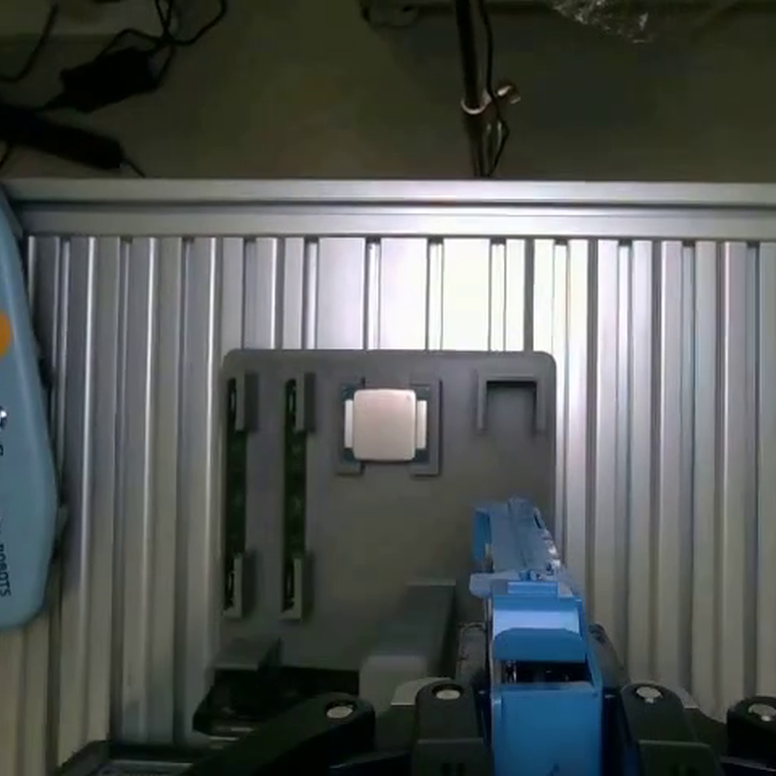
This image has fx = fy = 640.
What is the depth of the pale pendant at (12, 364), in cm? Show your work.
Real size ≈ 24.1 cm
Edge pixels: (12, 217), (12, 626)
Size in the image = 626 - 217 = 409 px
Distance = focal length · real size / size in the image = 640 · 24.1 / 409 = 37.7 cm
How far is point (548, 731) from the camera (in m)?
0.100
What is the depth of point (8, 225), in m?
0.368
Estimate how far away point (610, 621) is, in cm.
39.0
